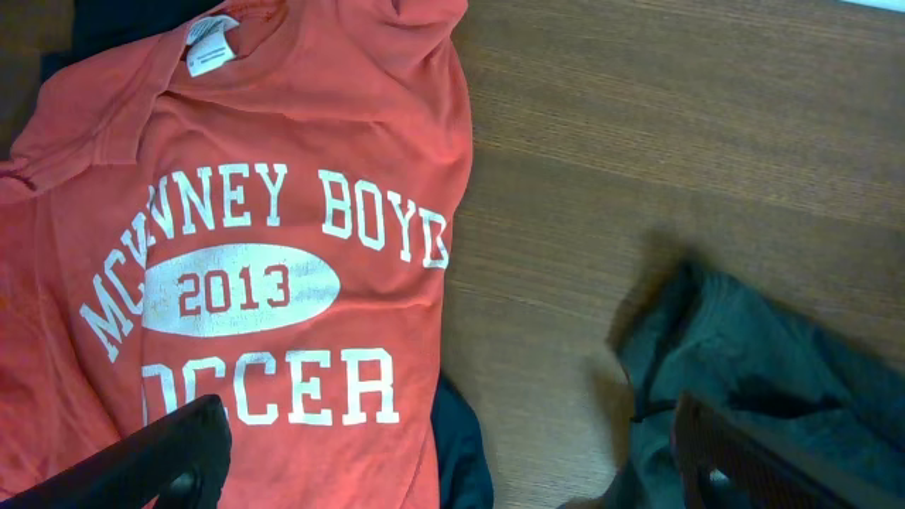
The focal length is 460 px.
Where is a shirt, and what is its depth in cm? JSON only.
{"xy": [231, 198], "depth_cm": 29.9}
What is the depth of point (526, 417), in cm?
32.3
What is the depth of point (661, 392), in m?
0.316
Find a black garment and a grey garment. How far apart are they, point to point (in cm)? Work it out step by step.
Black garment: at (467, 485), depth ≈ 31.1 cm
Grey garment: at (721, 347), depth ≈ 31.3 cm
Offset in the image plane ≈ 19.9 cm
Depth offset = 31.3 - 31.1 = 0.2 cm
Straight-line distance = sqrt(offset in the image plane^2 + depth offset^2) = sqrt(19.9^2 + 0.2^2) = 19.9 cm
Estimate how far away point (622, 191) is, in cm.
32.1
